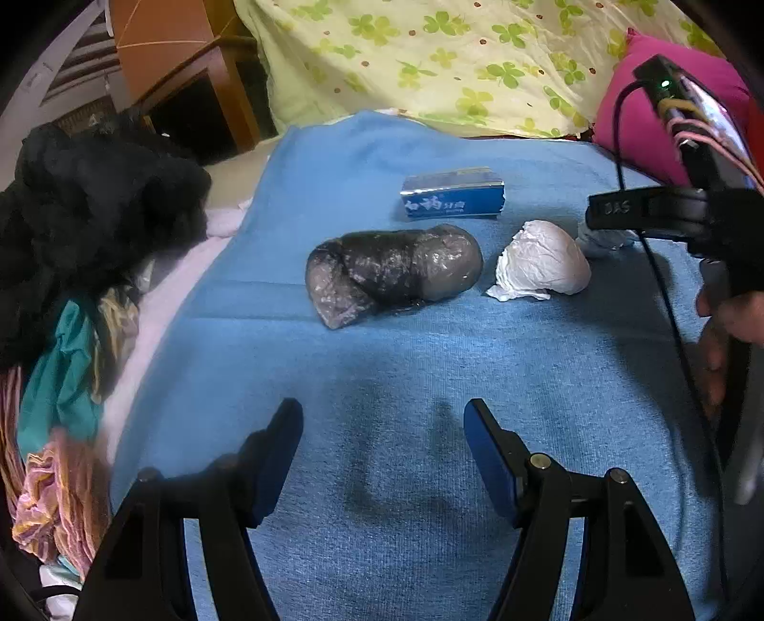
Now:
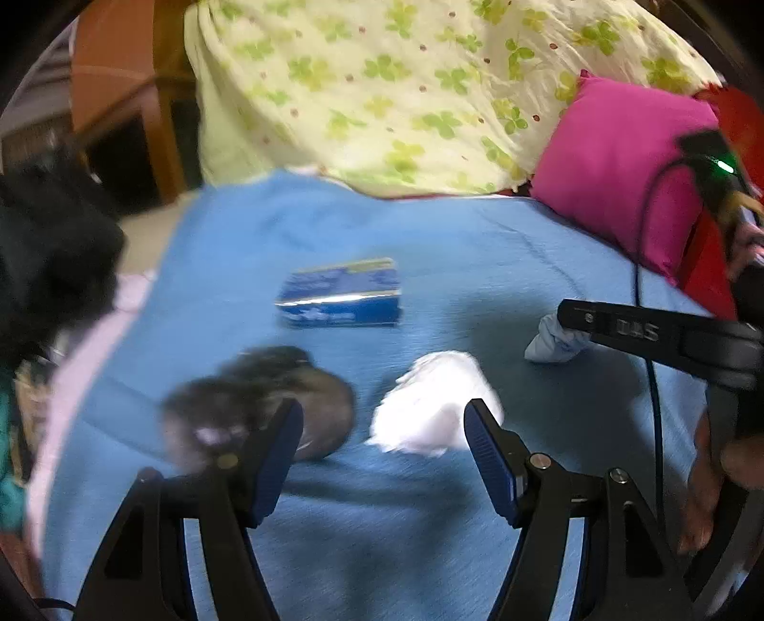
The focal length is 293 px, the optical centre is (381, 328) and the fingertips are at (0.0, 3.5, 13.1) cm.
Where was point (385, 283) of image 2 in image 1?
[491, 178]
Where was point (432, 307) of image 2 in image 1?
[523, 208]
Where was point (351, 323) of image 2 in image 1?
[460, 213]
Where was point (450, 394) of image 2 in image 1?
[553, 248]
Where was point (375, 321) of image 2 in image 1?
[481, 212]
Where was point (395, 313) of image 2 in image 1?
[499, 204]
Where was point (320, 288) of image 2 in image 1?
[436, 182]
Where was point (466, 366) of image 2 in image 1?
[560, 232]
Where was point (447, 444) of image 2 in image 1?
[553, 290]
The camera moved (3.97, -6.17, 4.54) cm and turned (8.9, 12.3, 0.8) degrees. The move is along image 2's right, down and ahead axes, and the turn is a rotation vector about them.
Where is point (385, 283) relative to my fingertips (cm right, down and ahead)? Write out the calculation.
Same point in image 1: (491, 178)
Lens distortion: too large to triangulate
Depth ≈ 20.4 cm
Right of the camera = (x - centre x) · depth / focal length = (385 - 381) · 20.4 / 293 = 0.3 cm
Down from the camera = (y - centre y) · depth / focal length = (283 - 328) · 20.4 / 293 = -3.1 cm
From the fingertips = (right, down, depth) - fingertips = (0.3, -3.1, 20.4) - (0.0, 3.5, 13.1) = (0.3, -6.6, 7.3) cm
Between the fingers? no
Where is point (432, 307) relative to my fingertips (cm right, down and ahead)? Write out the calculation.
Same point in image 1: (523, 208)
Lens distortion: too large to triangulate
Depth ≈ 24.7 cm
Right of the camera = (x - centre x) · depth / focal length = (432 - 381) · 24.7 / 293 = 4.3 cm
Down from the camera = (y - centre y) · depth / focal length = (307 - 328) · 24.7 / 293 = -1.8 cm
From the fingertips = (right, down, depth) - fingertips = (4.3, -1.8, 24.7) - (0.0, 3.5, 13.1) = (4.3, -5.3, 11.6) cm
Between the fingers? no
